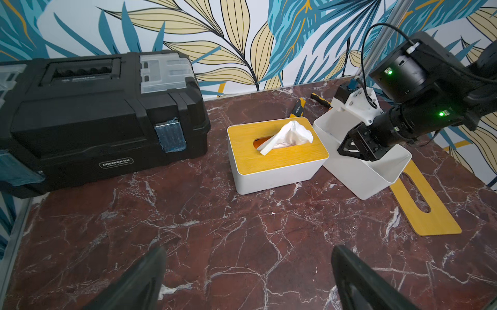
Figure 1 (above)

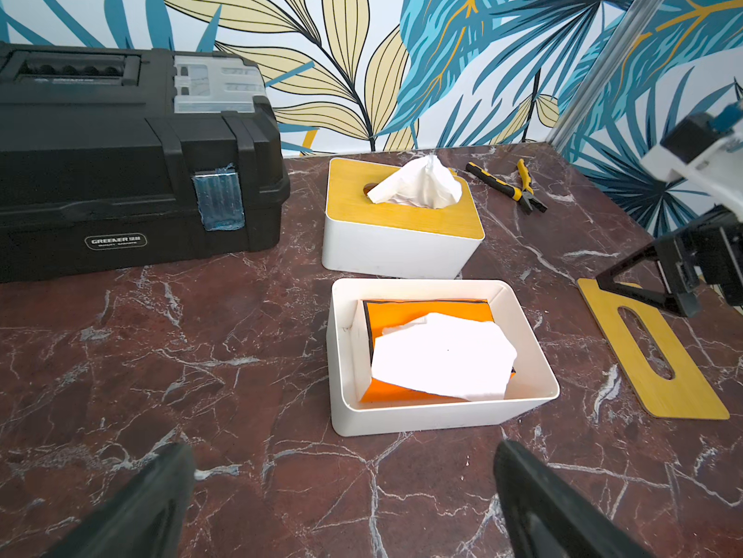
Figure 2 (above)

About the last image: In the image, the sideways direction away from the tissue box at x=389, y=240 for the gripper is left.
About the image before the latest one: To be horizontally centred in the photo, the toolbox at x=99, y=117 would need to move right.
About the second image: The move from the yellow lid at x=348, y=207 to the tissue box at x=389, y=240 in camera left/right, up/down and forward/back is 53 millimetres to the right, 39 millimetres down and 7 millimetres forward.
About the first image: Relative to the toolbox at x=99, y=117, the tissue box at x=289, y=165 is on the right in the image.
